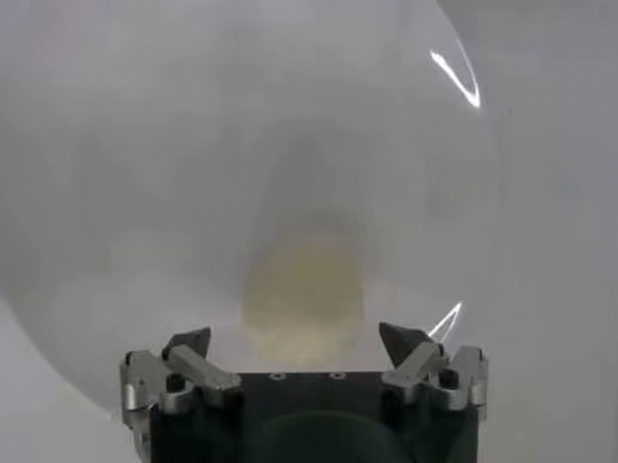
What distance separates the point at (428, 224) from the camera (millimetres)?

301 millimeters.

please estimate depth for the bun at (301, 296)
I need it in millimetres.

275 millimeters.

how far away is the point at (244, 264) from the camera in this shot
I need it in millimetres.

260 millimeters.

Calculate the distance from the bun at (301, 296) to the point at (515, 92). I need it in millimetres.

231 millimeters.

